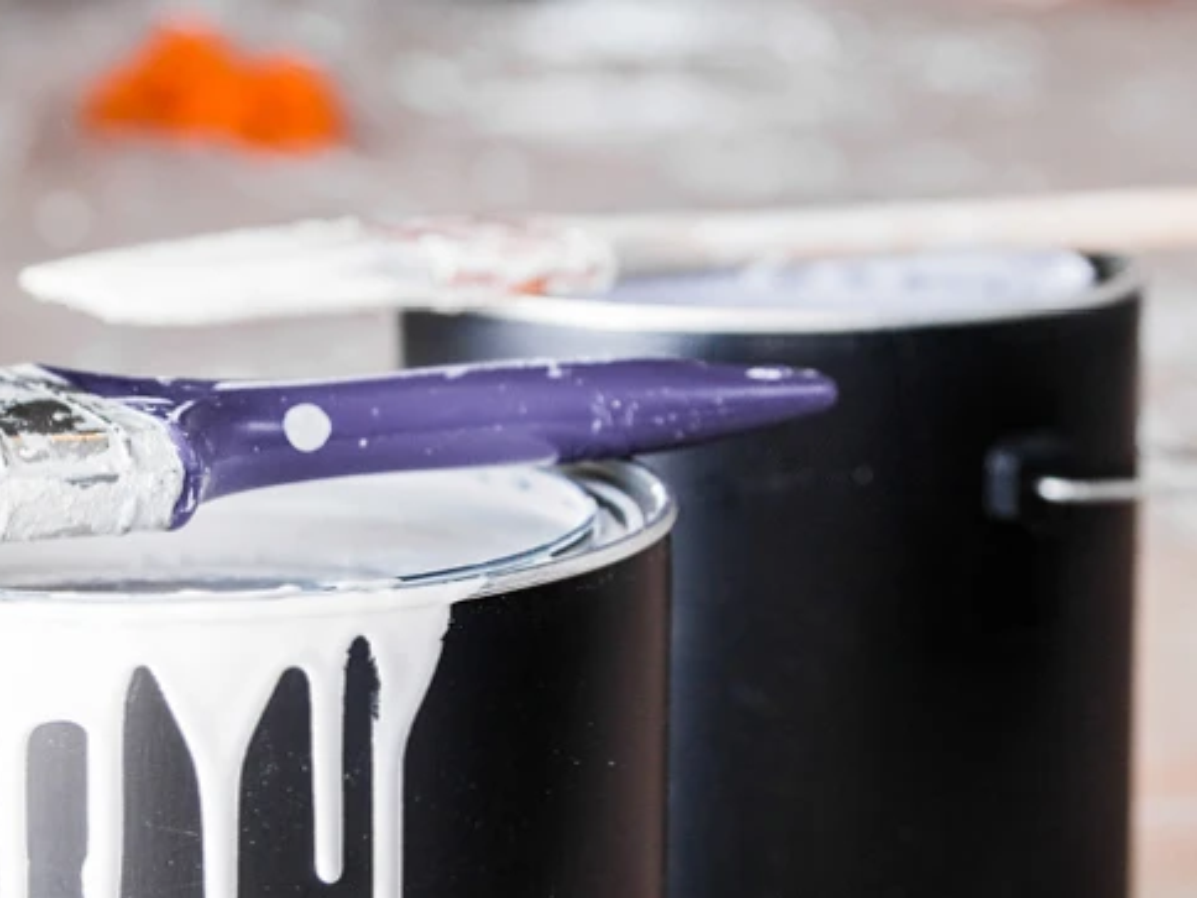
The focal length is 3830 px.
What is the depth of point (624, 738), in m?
0.609
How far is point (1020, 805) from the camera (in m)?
0.731
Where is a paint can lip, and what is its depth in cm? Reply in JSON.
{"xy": [510, 572], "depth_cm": 58.2}
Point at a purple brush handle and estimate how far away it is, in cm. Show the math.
Position in the image: (458, 419)
Edge pixels: (58, 374), (829, 397)
Size in pixels = √((829 − 58)² + (397 − 374)²) = 771 px
Real size ≈ 12.6 cm
Distance = focal length × real size / size in pixels = 3830 × 12.6 / 771 = 62.6 cm
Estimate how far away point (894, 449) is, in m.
0.713
